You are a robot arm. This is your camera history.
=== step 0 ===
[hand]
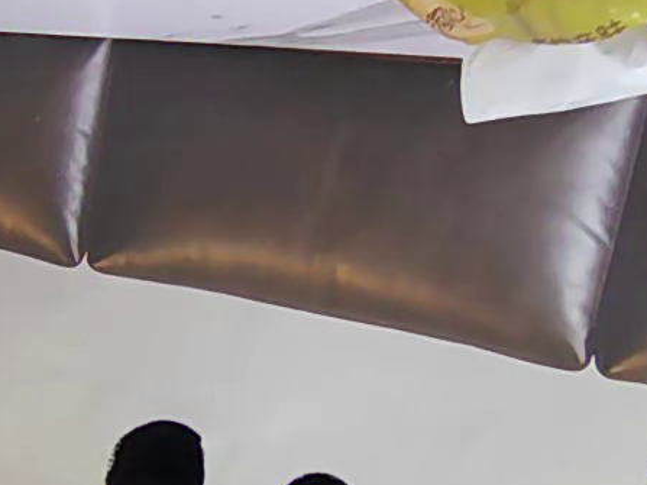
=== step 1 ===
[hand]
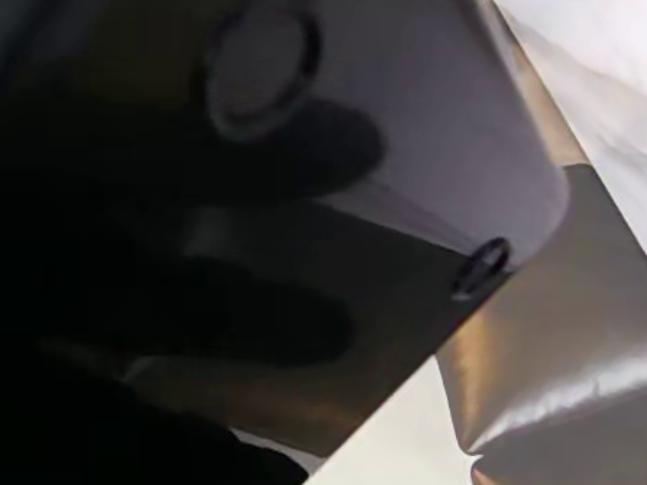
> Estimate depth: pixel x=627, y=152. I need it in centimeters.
About 54.8 centimetres from the camera.
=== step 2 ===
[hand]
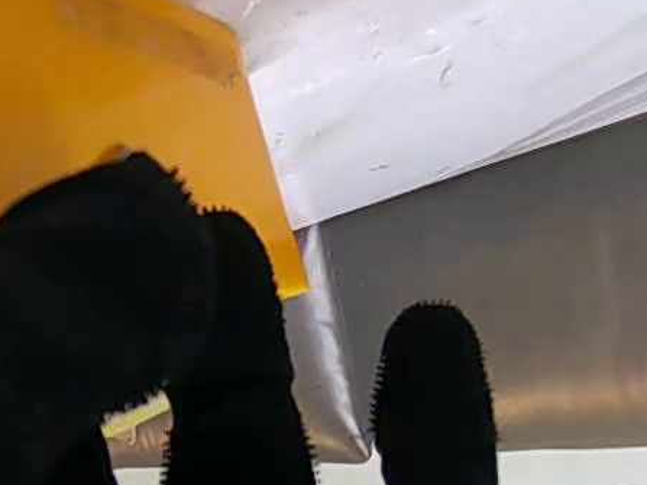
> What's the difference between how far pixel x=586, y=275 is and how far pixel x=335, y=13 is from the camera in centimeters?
About 29.0 centimetres further away.
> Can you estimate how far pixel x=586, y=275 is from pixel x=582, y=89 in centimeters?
roughly 16.6 centimetres
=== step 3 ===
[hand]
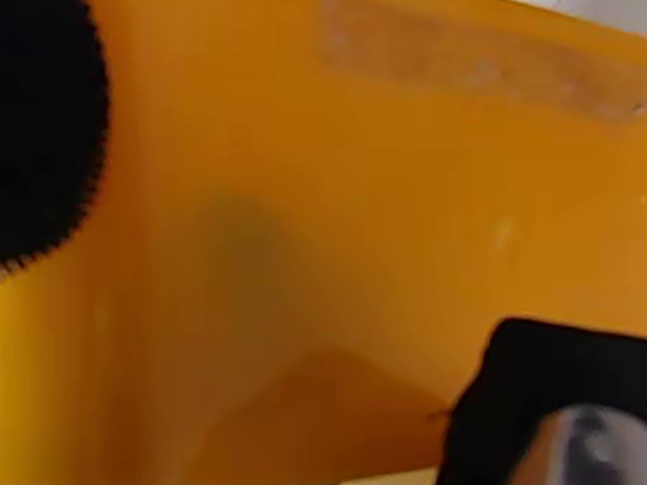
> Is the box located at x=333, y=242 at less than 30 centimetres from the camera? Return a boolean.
true
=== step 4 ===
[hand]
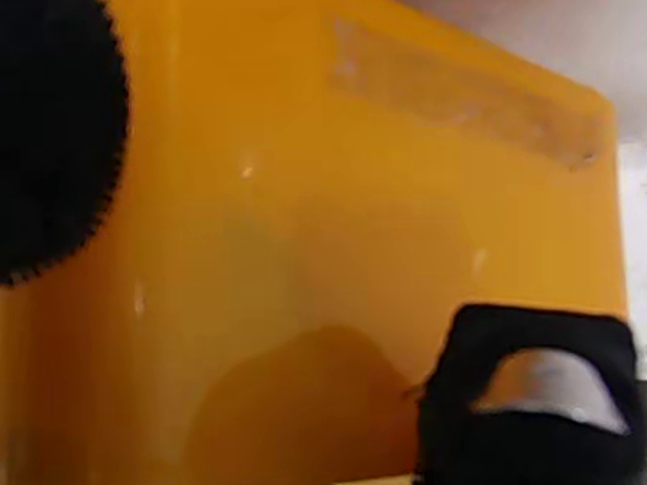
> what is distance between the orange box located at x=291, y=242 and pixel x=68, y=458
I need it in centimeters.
The distance is about 4.2 centimetres.
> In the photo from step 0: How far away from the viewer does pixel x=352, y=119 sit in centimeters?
Around 57.8 centimetres.
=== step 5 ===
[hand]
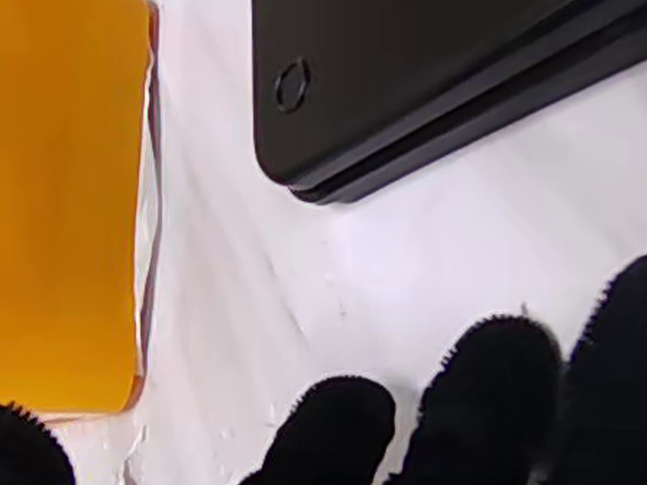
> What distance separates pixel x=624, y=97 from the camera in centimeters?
About 14.1 centimetres from the camera.
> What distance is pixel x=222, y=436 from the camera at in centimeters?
Roughly 21.8 centimetres from the viewpoint.
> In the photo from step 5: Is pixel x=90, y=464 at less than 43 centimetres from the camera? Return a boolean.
true
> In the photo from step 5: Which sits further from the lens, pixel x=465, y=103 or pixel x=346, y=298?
Pixel x=346, y=298 is farther.
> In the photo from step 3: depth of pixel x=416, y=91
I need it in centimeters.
Roughly 12.0 centimetres from the viewpoint.
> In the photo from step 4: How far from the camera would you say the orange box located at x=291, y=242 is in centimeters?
11.1 centimetres from the camera.
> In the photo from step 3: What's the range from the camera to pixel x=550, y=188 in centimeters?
13.2 centimetres, roughly.
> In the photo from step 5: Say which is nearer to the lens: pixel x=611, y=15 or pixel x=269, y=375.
Going with pixel x=611, y=15.
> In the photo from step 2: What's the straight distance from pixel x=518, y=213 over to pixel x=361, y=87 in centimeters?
About 27.2 centimetres apart.
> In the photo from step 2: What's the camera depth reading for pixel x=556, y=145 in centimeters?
Around 49.1 centimetres.
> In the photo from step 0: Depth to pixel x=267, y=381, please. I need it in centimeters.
It's 57.0 centimetres away.
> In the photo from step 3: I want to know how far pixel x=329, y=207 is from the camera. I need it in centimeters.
The depth is 10.7 centimetres.
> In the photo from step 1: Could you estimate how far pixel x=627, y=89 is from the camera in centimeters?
I'd say 48.5 centimetres.
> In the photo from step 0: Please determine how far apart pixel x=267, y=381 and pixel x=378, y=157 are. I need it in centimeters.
Best guess: 17.8 centimetres.
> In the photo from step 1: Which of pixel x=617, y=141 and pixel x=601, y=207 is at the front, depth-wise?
Pixel x=617, y=141 is closest.
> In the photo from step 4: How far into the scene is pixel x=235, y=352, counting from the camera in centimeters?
Maybe 10.3 centimetres.
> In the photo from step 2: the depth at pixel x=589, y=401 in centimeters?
47.9 centimetres.
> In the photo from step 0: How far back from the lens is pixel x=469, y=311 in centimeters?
Roughly 54.1 centimetres.
